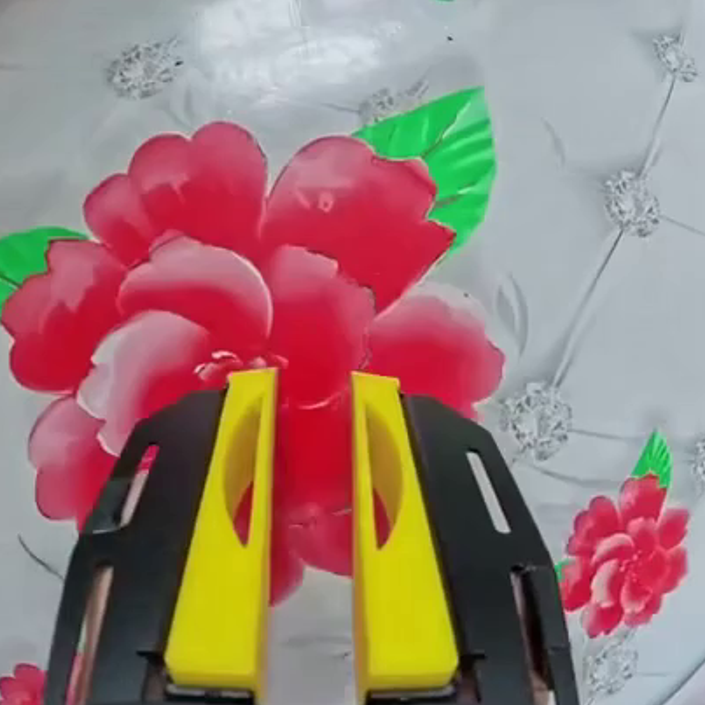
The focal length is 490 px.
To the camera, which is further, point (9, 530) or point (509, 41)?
point (509, 41)

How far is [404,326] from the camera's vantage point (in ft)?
0.750

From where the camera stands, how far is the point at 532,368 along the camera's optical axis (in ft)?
0.772

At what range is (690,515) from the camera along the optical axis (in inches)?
9.59

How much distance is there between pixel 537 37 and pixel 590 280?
15.2 cm

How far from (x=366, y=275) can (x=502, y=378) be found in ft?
0.269

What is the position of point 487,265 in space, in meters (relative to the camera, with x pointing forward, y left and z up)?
(0.236, -0.066, 0.043)

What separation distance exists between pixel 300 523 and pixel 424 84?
0.758 feet

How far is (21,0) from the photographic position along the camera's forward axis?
0.221m

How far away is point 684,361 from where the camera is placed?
0.249 m

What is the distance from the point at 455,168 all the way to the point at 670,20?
24.2cm

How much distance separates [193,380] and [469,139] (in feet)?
0.603

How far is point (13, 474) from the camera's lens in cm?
20.2

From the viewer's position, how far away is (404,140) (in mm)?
237

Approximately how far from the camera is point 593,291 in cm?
24.3

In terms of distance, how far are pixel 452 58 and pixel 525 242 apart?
0.365ft

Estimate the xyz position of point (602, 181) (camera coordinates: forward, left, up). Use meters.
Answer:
(0.249, -0.141, 0.096)

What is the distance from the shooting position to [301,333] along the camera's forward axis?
223 millimetres

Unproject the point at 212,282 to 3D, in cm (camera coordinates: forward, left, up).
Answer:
(22.0, 6.4, 3.3)
